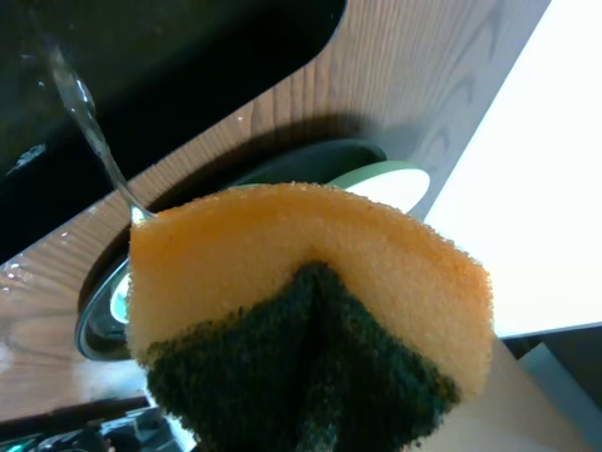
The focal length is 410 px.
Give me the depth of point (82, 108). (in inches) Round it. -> 7
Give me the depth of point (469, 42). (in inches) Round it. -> 15
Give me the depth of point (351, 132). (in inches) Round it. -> 15
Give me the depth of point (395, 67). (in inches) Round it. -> 13
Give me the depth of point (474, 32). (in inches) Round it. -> 14
